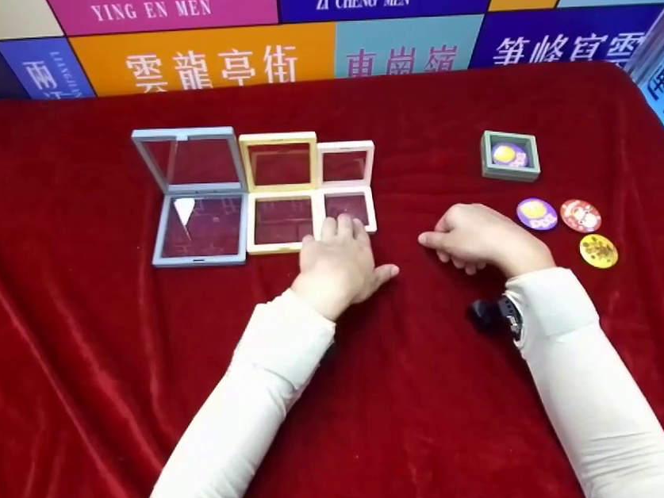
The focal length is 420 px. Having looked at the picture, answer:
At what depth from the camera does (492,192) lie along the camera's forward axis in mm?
561

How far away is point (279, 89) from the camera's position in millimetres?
667

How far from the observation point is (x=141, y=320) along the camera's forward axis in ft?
1.49

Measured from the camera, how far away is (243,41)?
24.71 inches

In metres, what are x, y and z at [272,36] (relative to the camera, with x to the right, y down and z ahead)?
(-0.088, -0.316, 0.624)

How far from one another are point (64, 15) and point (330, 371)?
592 mm

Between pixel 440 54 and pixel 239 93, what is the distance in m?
0.33

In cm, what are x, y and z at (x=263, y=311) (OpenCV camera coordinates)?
(-6.2, 5.6, 37.1)

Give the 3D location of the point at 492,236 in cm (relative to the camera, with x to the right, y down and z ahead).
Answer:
(16.1, -1.2, 42.7)

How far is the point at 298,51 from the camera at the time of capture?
647 millimetres

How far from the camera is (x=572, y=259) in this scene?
20.09 inches

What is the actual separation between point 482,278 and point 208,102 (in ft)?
1.57

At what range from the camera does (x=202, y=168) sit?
59.3cm

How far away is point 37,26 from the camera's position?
568 millimetres

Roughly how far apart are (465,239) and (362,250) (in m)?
0.11

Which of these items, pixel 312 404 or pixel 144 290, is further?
pixel 144 290

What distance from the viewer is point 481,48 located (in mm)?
683

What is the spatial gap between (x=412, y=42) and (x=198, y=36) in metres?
0.33

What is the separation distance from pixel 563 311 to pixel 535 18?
0.50 meters
